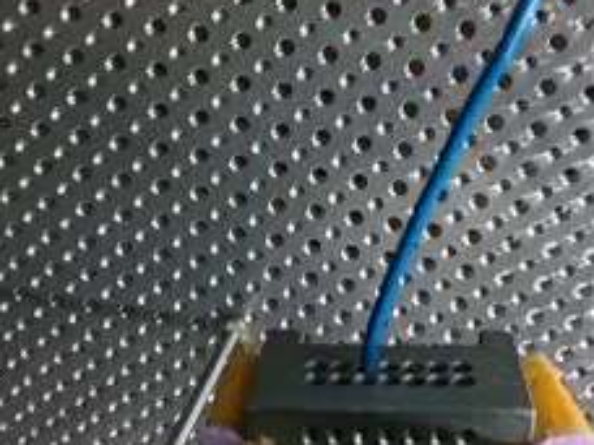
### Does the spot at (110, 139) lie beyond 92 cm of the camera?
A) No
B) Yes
A

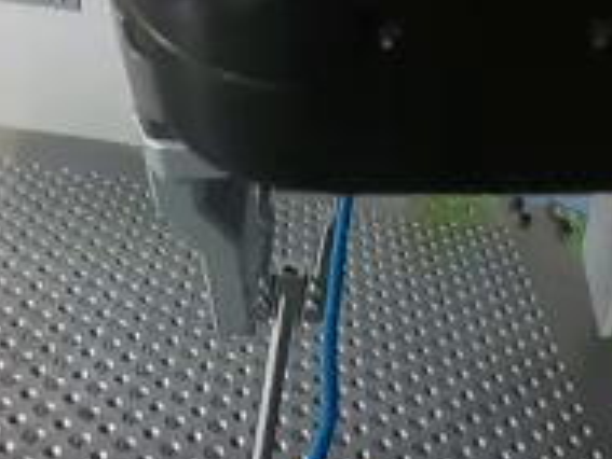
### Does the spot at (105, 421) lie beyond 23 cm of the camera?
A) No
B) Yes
B

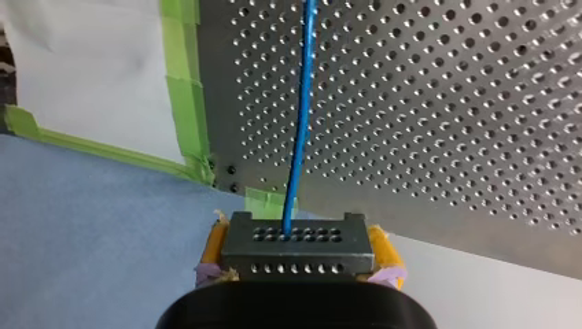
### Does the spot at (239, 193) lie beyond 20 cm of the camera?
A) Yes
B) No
A

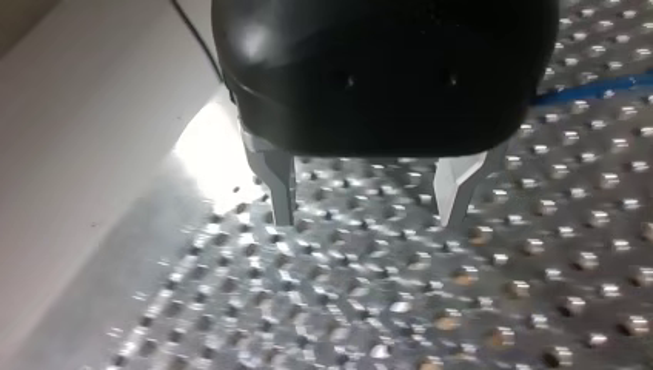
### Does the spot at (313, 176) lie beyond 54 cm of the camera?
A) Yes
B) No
B

